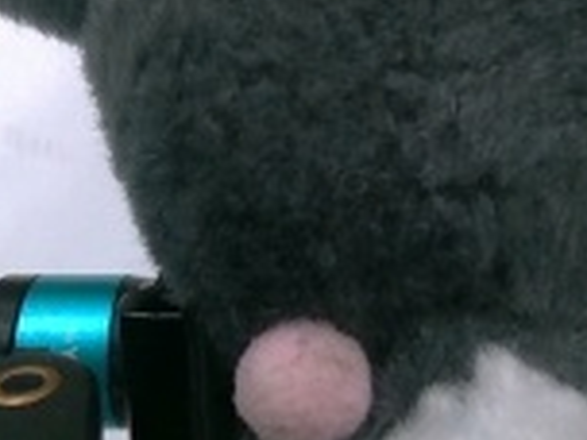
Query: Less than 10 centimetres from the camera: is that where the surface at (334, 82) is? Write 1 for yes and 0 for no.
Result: 1
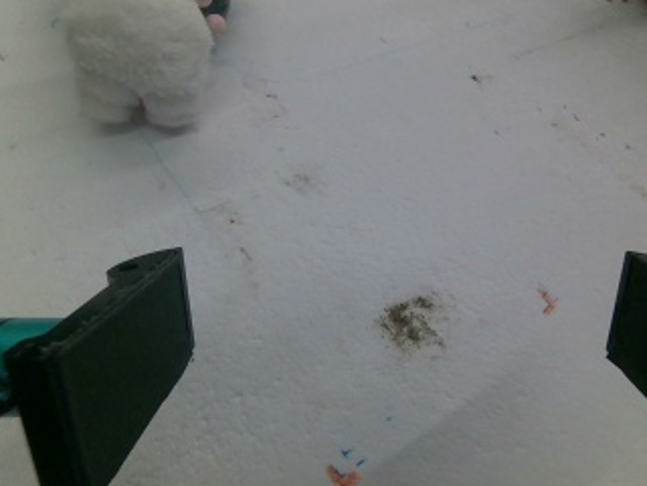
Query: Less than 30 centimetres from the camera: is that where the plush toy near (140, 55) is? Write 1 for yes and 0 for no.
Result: 1
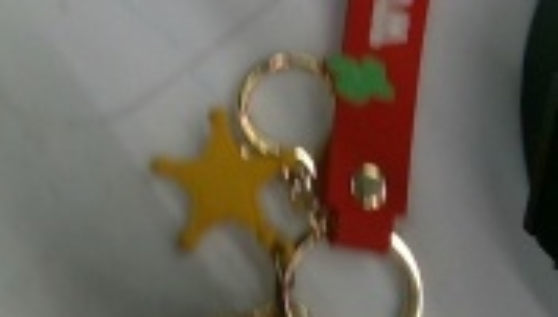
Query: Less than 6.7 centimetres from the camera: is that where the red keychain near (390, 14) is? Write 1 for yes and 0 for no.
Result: 0
